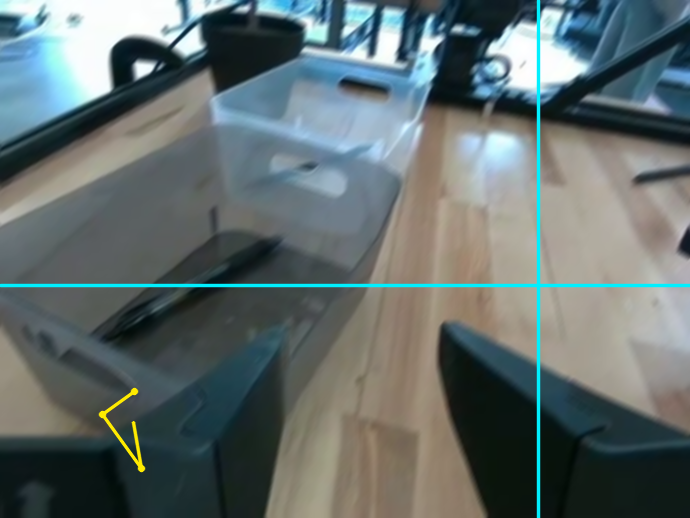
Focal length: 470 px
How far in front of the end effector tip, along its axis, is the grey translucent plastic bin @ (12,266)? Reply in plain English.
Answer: 9.9 cm from the fingertips.
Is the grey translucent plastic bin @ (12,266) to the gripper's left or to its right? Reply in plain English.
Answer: Left!
